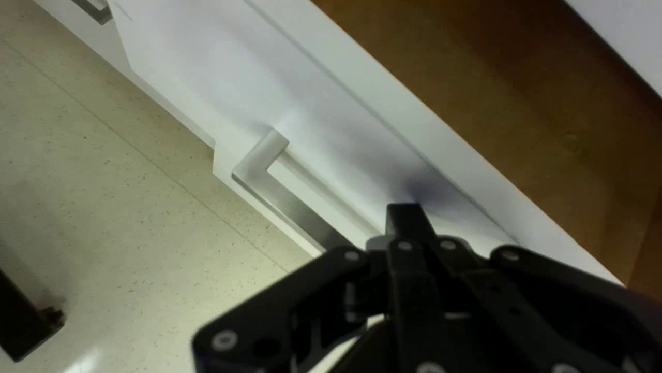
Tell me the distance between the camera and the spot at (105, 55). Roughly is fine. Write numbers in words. Eighty-eight centimetres
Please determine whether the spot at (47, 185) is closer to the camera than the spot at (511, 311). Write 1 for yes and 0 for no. 0
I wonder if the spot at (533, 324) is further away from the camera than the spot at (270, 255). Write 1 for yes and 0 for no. 0
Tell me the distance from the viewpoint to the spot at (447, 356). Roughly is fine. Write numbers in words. Seven centimetres
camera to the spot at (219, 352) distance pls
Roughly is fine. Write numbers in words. Eight centimetres
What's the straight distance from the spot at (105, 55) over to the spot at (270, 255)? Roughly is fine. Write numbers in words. Sixty centimetres
